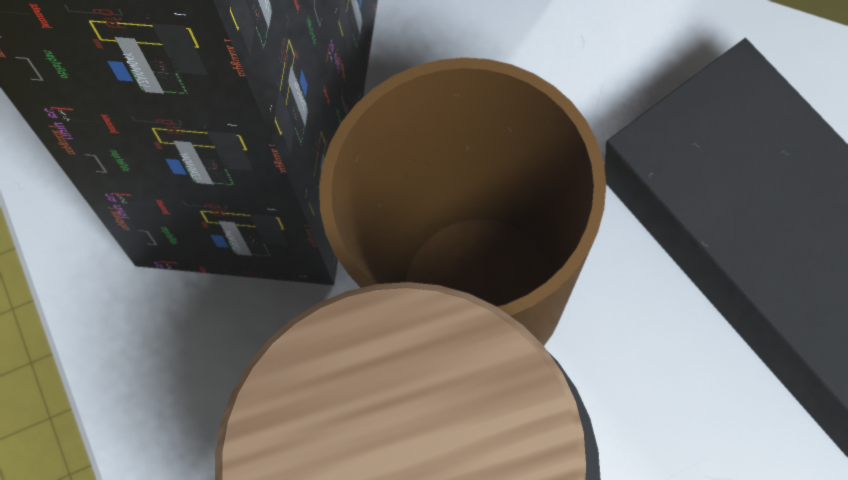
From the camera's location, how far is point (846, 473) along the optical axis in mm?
457

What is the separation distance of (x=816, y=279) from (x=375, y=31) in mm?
159

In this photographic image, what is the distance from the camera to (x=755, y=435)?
1.518 feet

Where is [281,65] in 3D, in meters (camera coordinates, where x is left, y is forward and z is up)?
(0.034, 0.390, 0.041)

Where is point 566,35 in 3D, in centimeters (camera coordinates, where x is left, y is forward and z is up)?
(-4.4, 51.0, 6.3)

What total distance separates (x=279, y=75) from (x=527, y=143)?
8.1cm

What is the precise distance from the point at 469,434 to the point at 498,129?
0.123 meters

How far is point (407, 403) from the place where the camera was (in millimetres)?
343

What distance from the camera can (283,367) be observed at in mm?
348

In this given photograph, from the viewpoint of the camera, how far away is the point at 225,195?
42.7 centimetres

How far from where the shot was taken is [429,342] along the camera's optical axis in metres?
0.347

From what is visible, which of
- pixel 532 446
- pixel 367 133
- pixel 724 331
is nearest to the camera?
pixel 532 446

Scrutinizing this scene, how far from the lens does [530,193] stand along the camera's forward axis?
18.18 inches

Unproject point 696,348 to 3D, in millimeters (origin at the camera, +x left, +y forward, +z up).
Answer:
(-78, 473, -31)

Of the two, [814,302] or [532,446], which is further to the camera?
[814,302]

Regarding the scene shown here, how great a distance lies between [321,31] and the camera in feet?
1.423

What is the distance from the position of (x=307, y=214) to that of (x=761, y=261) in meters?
0.123

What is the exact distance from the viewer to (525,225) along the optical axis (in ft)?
1.576

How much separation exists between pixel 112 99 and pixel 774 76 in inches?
7.55

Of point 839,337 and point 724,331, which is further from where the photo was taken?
point 724,331

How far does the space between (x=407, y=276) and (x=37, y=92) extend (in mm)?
141

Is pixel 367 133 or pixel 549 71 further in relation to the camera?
pixel 549 71

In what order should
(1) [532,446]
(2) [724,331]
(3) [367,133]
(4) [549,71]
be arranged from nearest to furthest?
1. (1) [532,446]
2. (3) [367,133]
3. (2) [724,331]
4. (4) [549,71]
